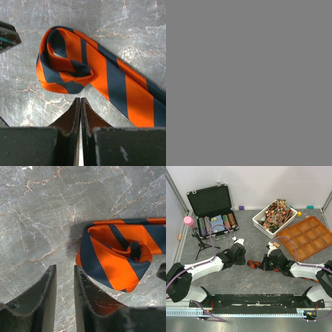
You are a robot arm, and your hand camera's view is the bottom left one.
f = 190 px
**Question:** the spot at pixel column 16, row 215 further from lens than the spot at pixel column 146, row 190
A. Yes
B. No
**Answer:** B

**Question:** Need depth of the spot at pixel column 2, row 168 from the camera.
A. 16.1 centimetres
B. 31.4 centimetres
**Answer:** A

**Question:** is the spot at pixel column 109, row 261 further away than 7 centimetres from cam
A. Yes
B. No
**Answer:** A

